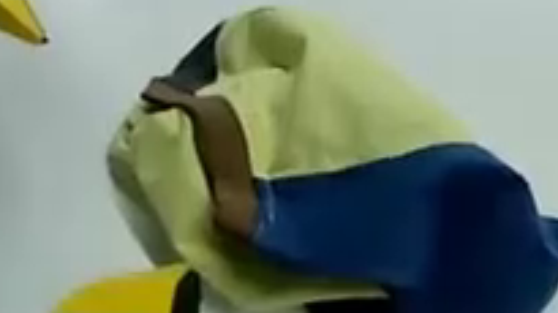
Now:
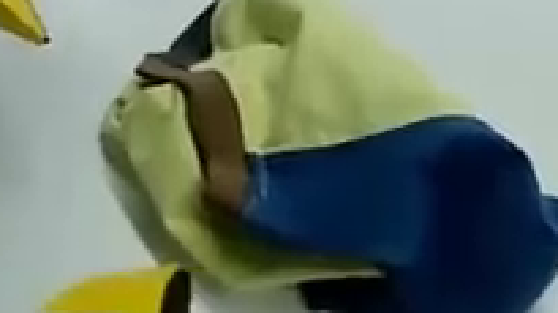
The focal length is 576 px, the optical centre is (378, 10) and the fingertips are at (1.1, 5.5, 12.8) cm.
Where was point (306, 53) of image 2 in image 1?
[310, 78]
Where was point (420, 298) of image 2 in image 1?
out of view
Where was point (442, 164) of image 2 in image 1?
[444, 189]
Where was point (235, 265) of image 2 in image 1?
[245, 287]
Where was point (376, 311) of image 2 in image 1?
out of view
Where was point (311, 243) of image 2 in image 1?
[318, 265]
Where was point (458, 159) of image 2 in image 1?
[460, 184]
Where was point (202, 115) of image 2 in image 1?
[209, 140]
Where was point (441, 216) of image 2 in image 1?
[443, 239]
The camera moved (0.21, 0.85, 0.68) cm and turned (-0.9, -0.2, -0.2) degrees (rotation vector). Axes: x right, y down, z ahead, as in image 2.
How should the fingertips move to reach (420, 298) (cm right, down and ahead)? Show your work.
In image 1: out of view, so can't triangulate
Depth ≈ 19.1 cm
Right of the camera ≈ 1.5 cm
Down from the camera ≈ 10.5 cm
From the fingertips = (right, down, depth) - fingertips = (1.5, 10.5, 19.1) - (1.1, 5.5, 12.8) = (0.4, 5.0, 6.3) cm
Would closing now pinch that exact spot? no
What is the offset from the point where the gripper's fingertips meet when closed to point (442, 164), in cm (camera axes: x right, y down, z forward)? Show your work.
In image 1: (444, 189)
Lens distortion: too large to triangulate
Depth ≈ 21.0 cm
Right of the camera ≈ 2.4 cm
Down from the camera ≈ 5.8 cm
From the fingertips = (right, down, depth) - fingertips = (2.4, 5.8, 21.0) - (1.1, 5.5, 12.8) = (1.3, 0.3, 8.2) cm
Would closing now pinch that exact spot? no
